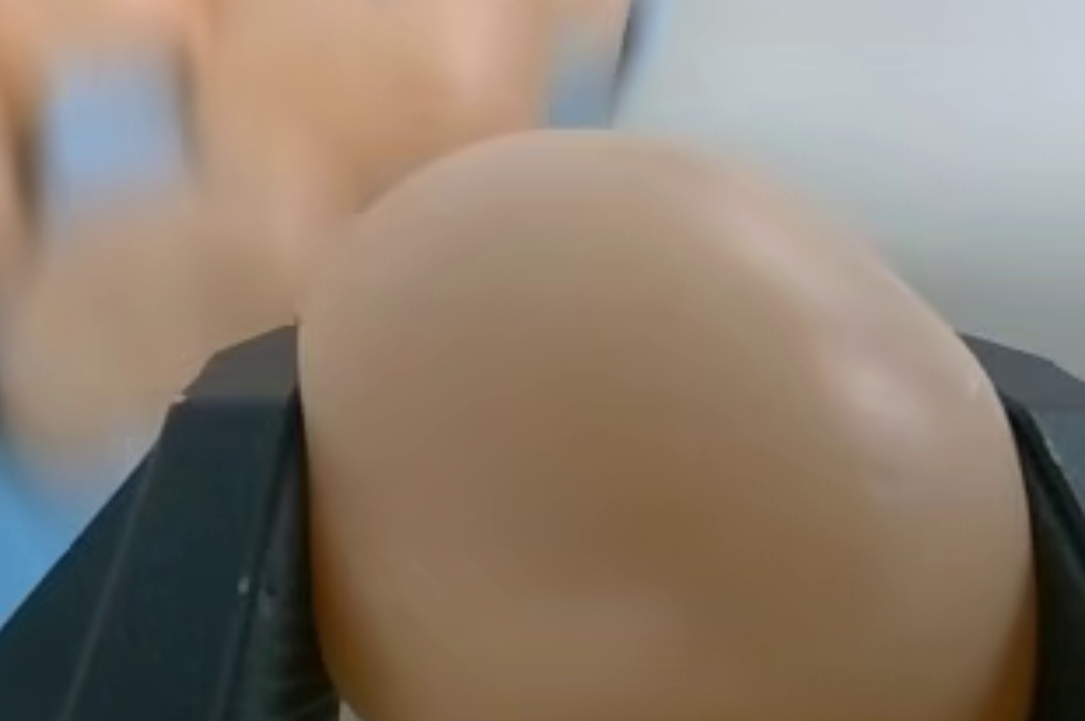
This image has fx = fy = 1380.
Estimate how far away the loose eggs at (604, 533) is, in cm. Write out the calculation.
Physical size ≈ 3.8 cm
Edge pixels: (316, 552), (1025, 506)
Apparent size = √((1025 − 316)² + (552 − 506)²) = 710 px
Distance from the camera = focal length × physical size ÷ apparent size = 1380 × 3.8 ÷ 710 = 7.4 cm
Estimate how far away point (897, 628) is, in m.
0.07
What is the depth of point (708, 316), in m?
0.07
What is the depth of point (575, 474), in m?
0.07
